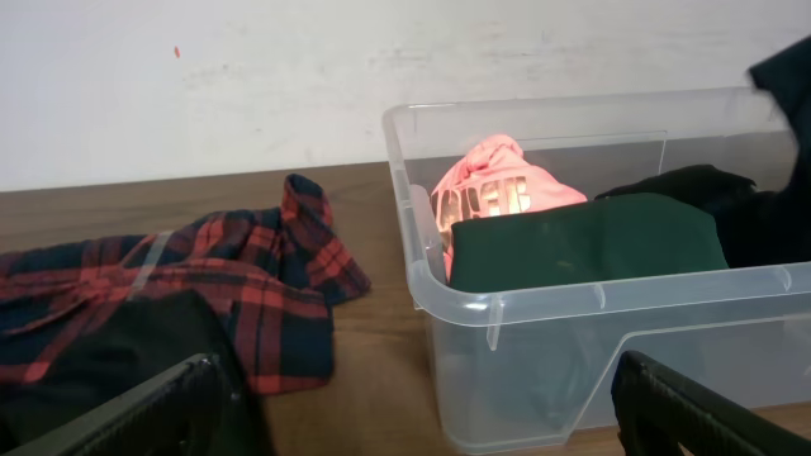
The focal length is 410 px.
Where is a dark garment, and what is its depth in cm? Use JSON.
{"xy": [629, 236], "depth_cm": 27.5}
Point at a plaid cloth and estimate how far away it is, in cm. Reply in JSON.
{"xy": [262, 260], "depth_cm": 33.5}
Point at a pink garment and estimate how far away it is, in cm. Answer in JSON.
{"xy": [494, 185], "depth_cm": 36.8}
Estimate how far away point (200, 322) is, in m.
0.262
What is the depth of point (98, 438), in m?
0.063
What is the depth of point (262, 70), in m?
0.546
